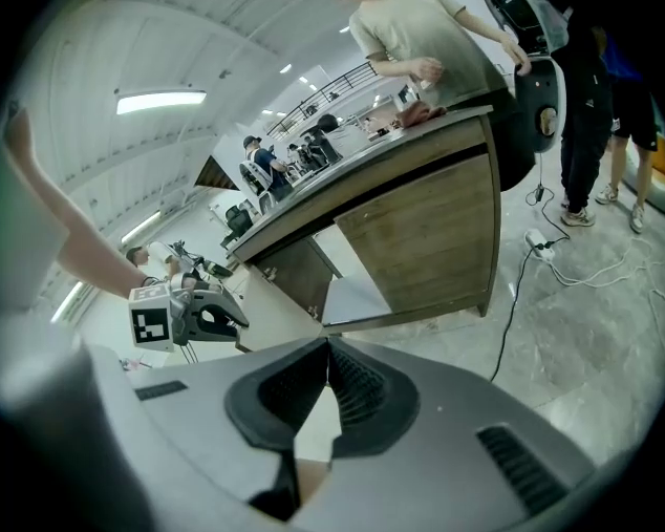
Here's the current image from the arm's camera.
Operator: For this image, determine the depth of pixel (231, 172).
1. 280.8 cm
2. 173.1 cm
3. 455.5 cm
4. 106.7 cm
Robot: 1. 280.8 cm
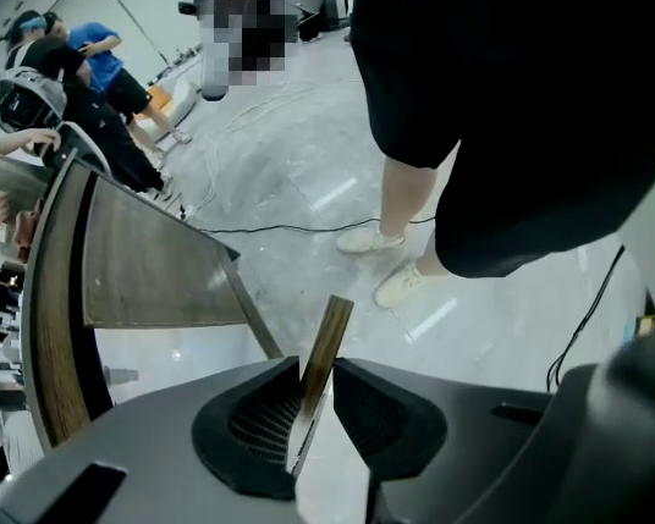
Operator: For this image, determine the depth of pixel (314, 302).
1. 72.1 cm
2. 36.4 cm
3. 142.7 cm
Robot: 1. 72.1 cm
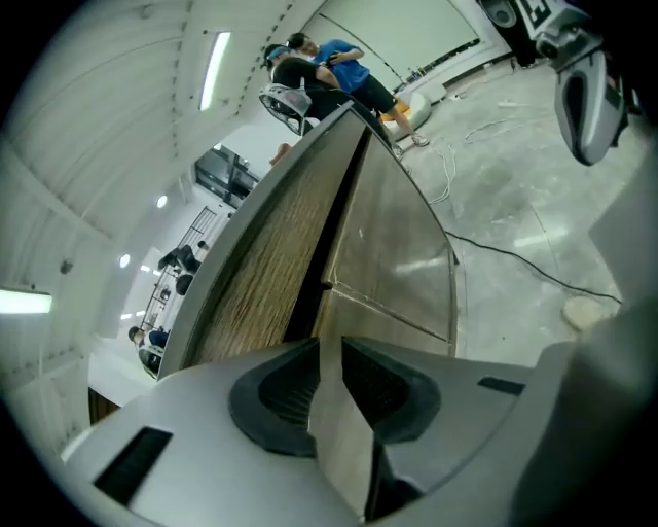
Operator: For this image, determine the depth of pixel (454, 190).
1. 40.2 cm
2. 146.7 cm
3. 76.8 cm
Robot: 3. 76.8 cm
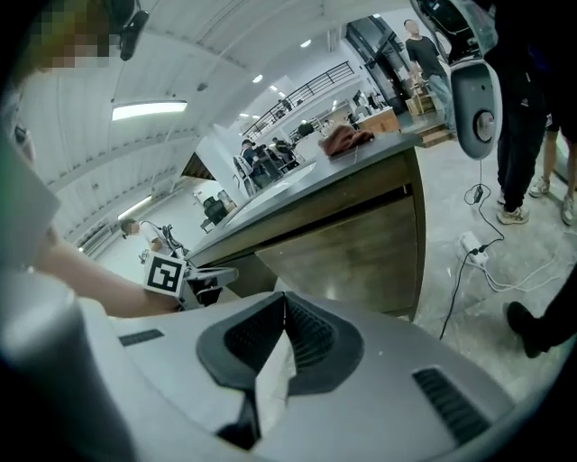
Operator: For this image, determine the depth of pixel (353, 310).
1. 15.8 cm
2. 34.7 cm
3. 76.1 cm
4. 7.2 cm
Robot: 4. 7.2 cm
